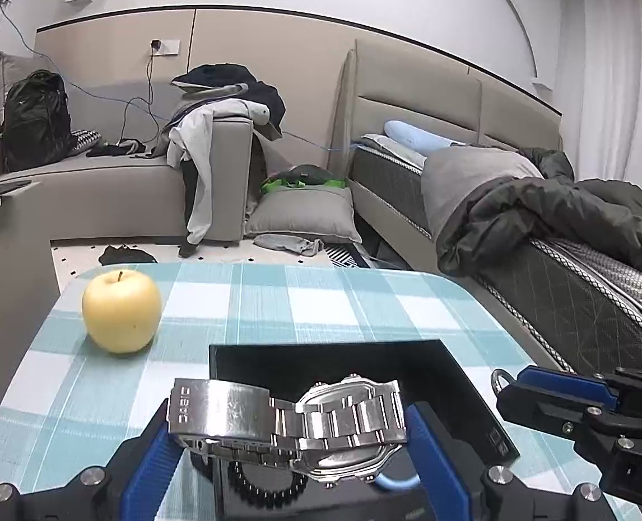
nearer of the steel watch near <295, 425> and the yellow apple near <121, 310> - The steel watch.
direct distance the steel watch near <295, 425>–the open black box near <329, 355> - 12 centimetres.
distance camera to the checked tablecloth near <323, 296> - 43 centimetres.
